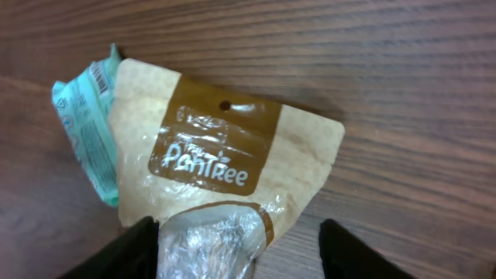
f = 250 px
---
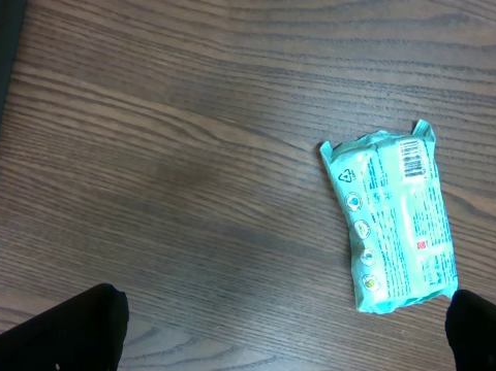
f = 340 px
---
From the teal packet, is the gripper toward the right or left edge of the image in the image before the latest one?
Right
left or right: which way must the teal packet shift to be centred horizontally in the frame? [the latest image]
Left
